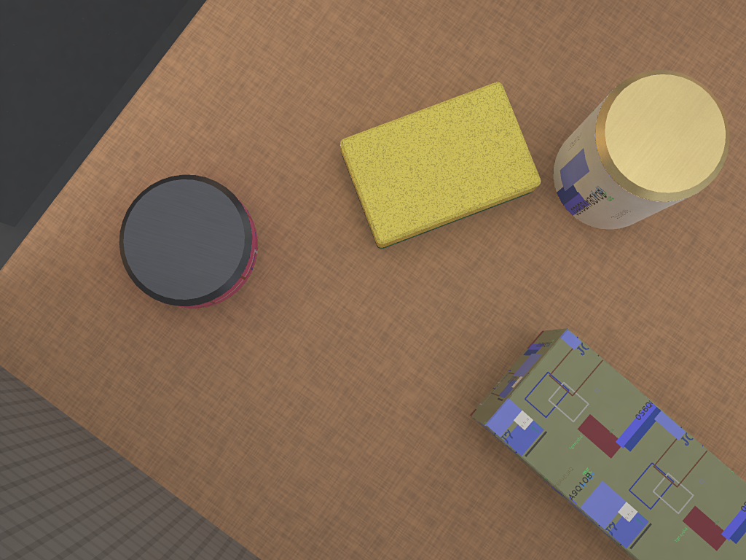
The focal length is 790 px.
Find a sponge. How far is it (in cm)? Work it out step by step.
Location: (439, 165)
Opposite edges: (358, 195), (521, 134)
Span in pixels = √((521 - 358)² + (195 - 134)²) = 174 px
True span ≈ 11.4 cm
Depth = focal length · true span / span in pixels = 790 · 11.4 / 174 = 51.8 cm
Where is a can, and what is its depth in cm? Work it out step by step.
Location: (642, 150)
Opposite edges: (610, 93), (667, 206)
Span in pixels = √((667 - 610)² + (206 - 93)²) = 127 px
True span ≈ 7.0 cm
Depth = focal length · true span / span in pixels = 790 · 7.0 / 127 = 43.5 cm
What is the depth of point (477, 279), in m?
0.535
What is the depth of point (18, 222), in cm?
125.2
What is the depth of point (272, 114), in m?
0.545
